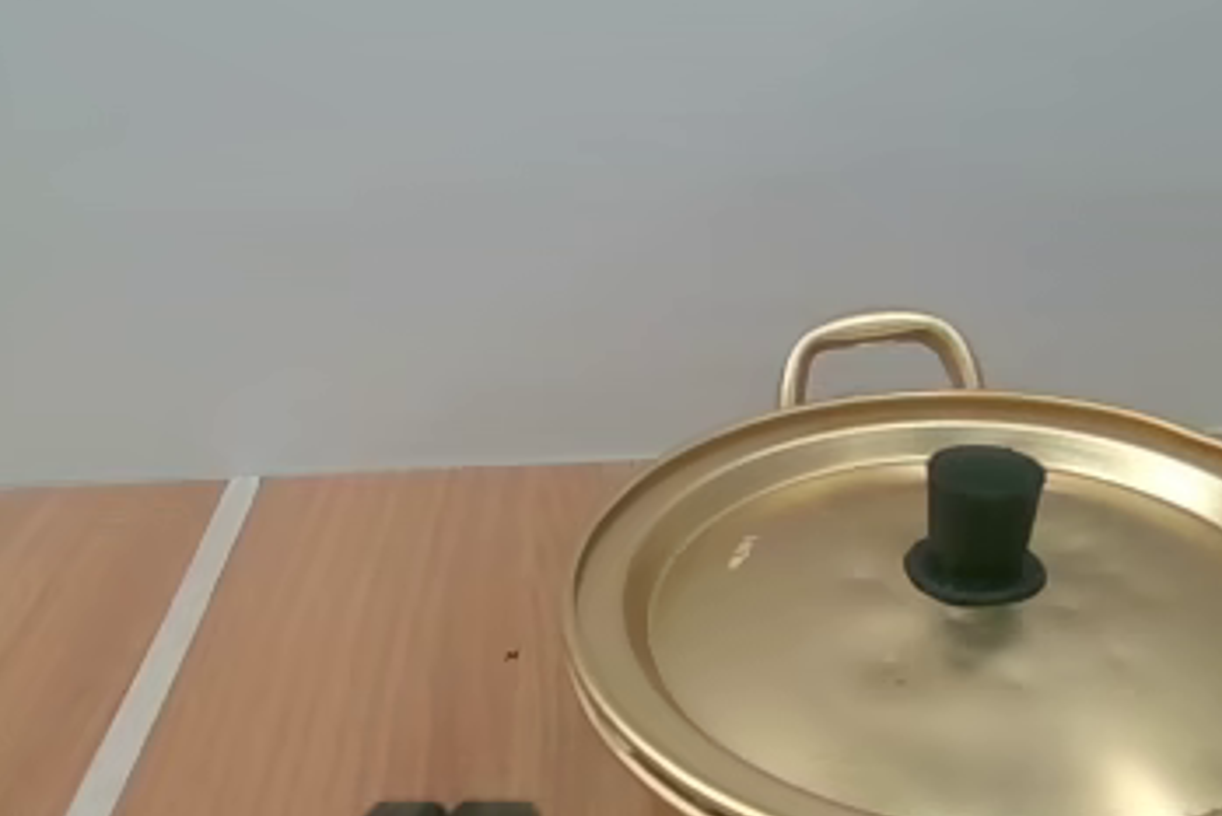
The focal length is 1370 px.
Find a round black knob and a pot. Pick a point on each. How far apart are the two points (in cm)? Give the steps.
Round black knob: pixel (975, 558), depth ≈ 26.5 cm
Pot: pixel (1006, 698), depth ≈ 24.4 cm
Difference in the image plane ≈ 2.4 cm
Depth difference = 26.5 - 24.4 = 2.1 cm
Distance = √(difference in the image plane² + depth difference²) = √(2.4² + 2.1²) = 3.2 cm
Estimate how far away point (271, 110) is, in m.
0.427
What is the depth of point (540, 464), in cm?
49.5
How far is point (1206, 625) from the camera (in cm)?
26.0
